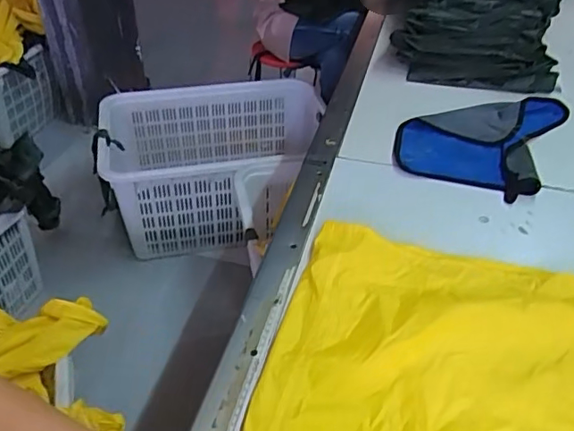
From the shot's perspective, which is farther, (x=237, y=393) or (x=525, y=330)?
(x=525, y=330)

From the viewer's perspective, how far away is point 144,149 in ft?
7.430

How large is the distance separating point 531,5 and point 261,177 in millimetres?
909

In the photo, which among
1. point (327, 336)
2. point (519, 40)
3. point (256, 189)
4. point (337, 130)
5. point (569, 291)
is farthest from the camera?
point (256, 189)

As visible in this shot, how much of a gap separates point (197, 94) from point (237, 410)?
1812mm

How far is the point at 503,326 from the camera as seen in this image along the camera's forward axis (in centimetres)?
63.4

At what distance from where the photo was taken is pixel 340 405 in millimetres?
549

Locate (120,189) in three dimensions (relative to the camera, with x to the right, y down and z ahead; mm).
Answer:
(-534, -84, 1730)

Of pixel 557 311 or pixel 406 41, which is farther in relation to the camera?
pixel 406 41

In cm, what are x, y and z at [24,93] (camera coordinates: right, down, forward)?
(-116.3, -54.0, 239.3)

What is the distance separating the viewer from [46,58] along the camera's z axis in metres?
2.370

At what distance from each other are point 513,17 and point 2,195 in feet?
4.488

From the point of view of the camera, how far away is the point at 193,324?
2.185m

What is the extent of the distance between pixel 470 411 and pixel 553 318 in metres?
0.180

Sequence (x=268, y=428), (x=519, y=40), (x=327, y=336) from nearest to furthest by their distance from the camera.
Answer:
(x=268, y=428) → (x=327, y=336) → (x=519, y=40)

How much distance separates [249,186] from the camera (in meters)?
1.800

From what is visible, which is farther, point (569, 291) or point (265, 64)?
point (265, 64)

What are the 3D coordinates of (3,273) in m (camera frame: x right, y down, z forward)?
(-0.826, 0.168, 1.573)

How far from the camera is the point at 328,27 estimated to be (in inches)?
88.84

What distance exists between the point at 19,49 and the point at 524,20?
1978mm

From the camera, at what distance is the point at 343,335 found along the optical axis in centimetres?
61.4

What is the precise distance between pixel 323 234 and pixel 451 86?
26.27 inches

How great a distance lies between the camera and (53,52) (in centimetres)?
235.2
